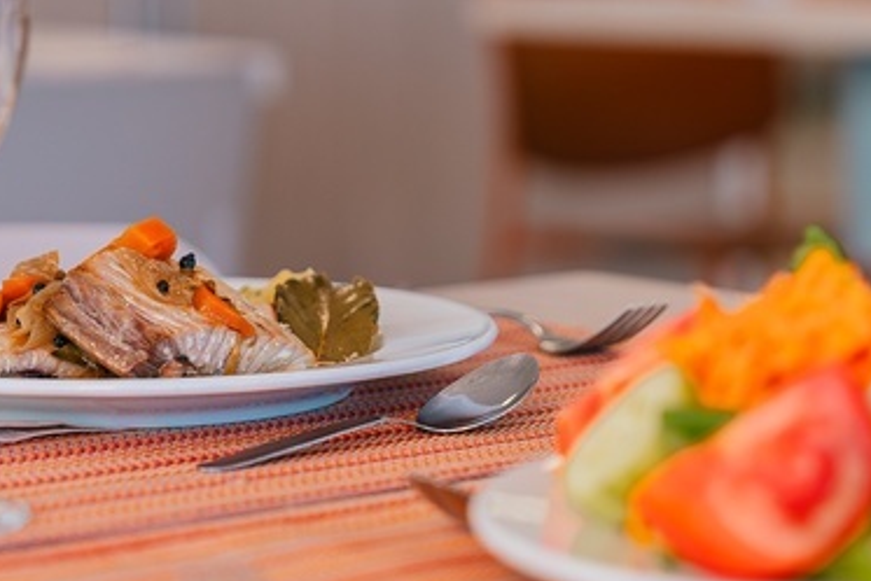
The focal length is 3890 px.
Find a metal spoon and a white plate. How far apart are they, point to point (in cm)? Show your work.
Metal spoon: pixel (433, 414), depth ≈ 129.7 cm
White plate: pixel (213, 397), depth ≈ 128.4 cm
Difference in the image plane ≈ 7.3 cm
Depth difference = 129.7 - 128.4 = 1.3 cm
Distance = √(difference in the image plane² + depth difference²) = √(7.3² + 1.3²) = 7.4 cm
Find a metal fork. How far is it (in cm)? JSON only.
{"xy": [584, 341], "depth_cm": 147.0}
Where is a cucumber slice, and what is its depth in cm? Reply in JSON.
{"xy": [622, 444], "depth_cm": 104.2}
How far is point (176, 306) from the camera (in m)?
1.29
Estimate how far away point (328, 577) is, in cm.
109.9
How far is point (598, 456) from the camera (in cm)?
104.7
